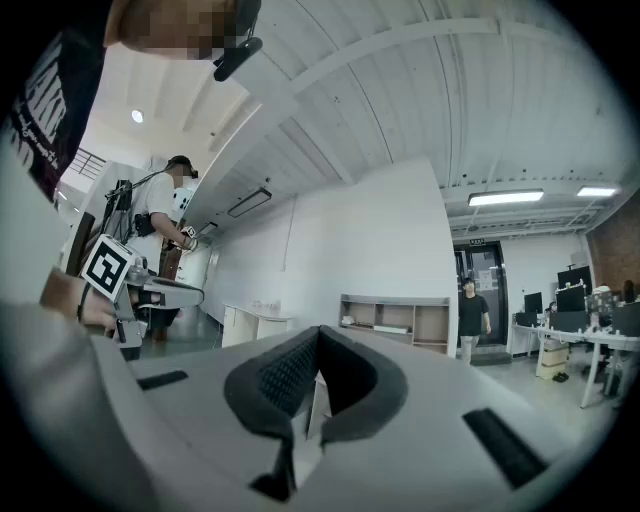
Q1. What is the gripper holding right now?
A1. The gripper doesn't appear to be holding anything.

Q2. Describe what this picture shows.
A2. A fisheye view past a dark gripper shows a white-walled workspace with several people, a low shelf unit, and desks with monitors on the right.

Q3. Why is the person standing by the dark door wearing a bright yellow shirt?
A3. Their shirt is dark, not yellow.

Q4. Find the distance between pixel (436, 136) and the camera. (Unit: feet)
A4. About 3.6 feet.

